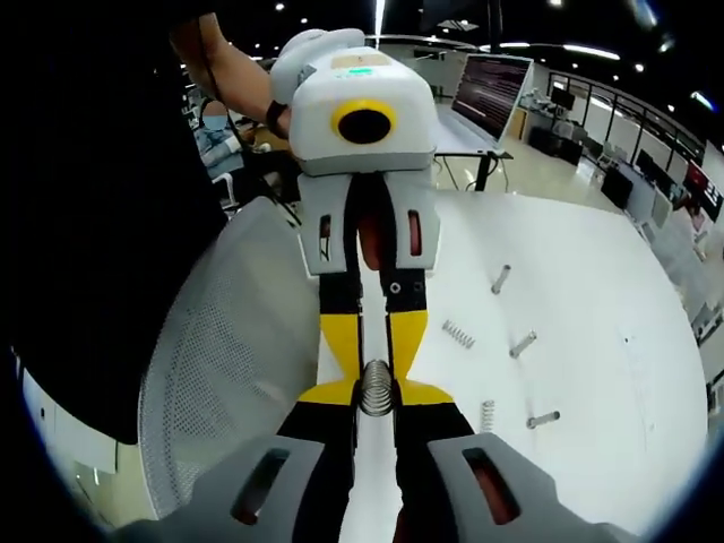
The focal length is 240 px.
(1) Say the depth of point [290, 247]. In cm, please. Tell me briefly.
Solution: Point [290, 247] lies at roughly 33.7 cm from the camera.
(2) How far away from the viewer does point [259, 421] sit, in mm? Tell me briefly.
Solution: From the viewpoint of this photo, point [259, 421] is 248 mm away.
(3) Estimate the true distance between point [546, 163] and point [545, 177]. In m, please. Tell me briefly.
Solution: A straight line from point [546, 163] to point [545, 177] would be 0.873 m long.
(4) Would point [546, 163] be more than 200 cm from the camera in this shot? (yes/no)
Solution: yes
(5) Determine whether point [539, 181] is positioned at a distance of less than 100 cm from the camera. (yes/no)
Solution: no
